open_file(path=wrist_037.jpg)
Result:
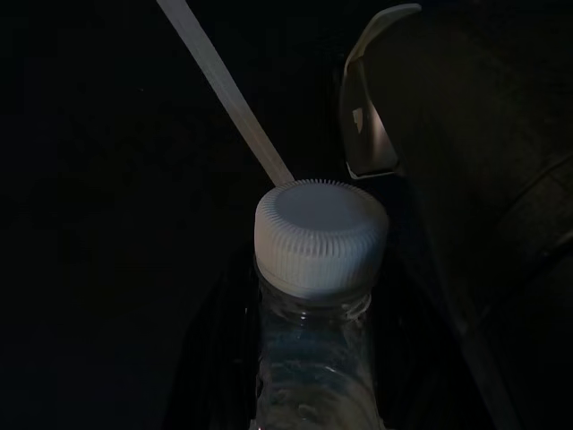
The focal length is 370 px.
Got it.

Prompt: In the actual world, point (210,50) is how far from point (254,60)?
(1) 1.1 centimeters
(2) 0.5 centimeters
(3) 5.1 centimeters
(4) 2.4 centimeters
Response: (3) 5.1 centimeters

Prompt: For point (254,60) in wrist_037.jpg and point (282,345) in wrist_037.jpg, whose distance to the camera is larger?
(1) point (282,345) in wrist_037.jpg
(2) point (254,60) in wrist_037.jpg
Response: (2) point (254,60) in wrist_037.jpg

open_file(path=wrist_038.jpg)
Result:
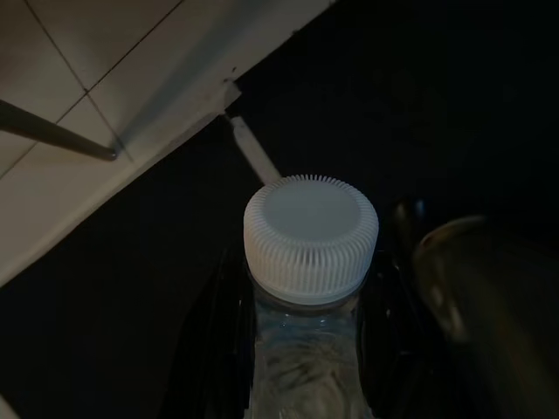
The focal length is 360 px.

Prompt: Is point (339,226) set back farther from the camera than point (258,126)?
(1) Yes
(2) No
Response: (2) No

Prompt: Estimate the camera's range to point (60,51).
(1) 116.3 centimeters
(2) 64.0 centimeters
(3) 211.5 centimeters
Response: (2) 64.0 centimeters

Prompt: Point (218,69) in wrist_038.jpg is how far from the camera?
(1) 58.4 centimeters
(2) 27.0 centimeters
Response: (1) 58.4 centimeters

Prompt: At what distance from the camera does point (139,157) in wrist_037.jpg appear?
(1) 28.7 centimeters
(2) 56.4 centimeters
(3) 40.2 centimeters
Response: (3) 40.2 centimeters

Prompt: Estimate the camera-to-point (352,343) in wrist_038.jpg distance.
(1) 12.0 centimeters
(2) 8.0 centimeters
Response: (2) 8.0 centimeters

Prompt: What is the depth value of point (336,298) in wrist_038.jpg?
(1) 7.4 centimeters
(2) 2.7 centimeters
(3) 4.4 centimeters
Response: (1) 7.4 centimeters

